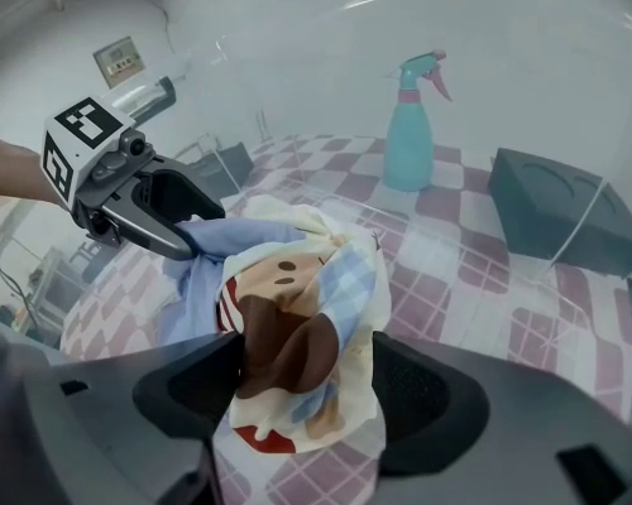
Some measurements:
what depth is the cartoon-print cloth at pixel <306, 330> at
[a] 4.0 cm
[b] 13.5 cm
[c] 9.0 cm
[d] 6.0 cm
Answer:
c
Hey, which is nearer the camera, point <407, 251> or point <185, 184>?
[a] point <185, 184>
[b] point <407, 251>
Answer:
a
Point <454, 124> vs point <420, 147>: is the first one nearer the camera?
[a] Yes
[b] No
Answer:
b
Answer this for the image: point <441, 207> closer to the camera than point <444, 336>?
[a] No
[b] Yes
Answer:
a
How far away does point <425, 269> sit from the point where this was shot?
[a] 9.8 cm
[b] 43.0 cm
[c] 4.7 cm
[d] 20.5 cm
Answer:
d
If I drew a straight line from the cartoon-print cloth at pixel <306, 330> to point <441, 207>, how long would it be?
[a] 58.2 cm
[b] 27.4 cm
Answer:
b
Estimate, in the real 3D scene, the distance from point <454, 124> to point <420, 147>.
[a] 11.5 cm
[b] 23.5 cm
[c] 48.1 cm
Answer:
b
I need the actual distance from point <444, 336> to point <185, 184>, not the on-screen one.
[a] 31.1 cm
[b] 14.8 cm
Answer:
a
